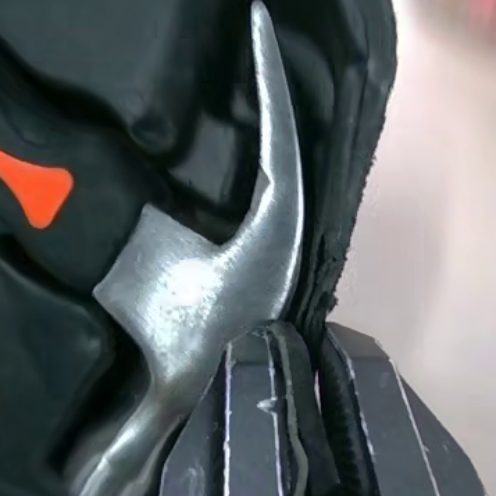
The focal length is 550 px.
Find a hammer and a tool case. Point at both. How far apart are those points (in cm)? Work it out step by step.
Hammer: at (185, 293), depth ≈ 10.3 cm
Tool case: at (3, 102), depth ≈ 9.7 cm
Offset across the image ≈ 4.7 cm
Depth offset = 10.3 − 9.7 = 0.6 cm
Total distance = √(offset across the image² + depth offset²) = √(4.7² + 0.6²) = 4.7 cm
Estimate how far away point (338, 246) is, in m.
0.10
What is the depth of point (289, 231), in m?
0.10
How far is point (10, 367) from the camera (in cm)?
11.4
